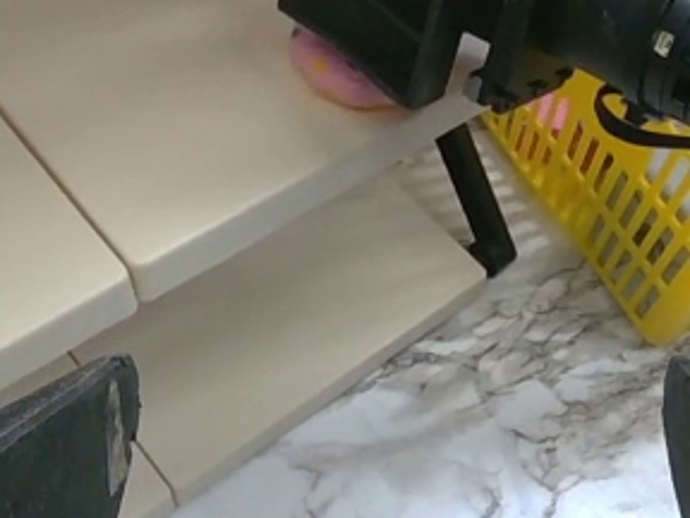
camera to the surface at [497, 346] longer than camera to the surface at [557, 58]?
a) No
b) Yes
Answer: b) Yes
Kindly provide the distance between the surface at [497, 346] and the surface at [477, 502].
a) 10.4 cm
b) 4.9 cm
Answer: a) 10.4 cm
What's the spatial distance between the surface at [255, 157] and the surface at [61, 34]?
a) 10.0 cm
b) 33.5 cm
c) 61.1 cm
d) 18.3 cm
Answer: a) 10.0 cm
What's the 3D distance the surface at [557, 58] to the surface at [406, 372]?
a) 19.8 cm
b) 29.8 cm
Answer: b) 29.8 cm
